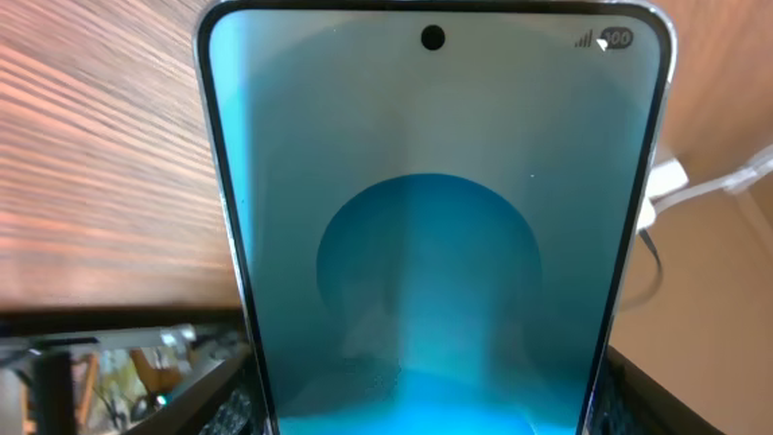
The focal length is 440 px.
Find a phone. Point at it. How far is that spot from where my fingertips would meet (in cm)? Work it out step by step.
Where the fingertips would meet: pixel (427, 368), depth ~ 9.5 cm
Phone: pixel (435, 120), depth ~ 6.8 cm
Ahead = object depth - fingertip depth = 6.8 - 9.5 = -2.7 cm
Right of the fingertips ~ 0.2 cm
Down from the fingertips ~ -4.8 cm
Straight-line distance = sqrt(ahead**2 + right**2 + down**2) = sqrt((-2.7)**2 + 0.2**2 + (-4.8)**2) = 5.5 cm
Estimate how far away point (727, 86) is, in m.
0.361
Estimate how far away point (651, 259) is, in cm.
90.2
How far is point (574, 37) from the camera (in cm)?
6.3
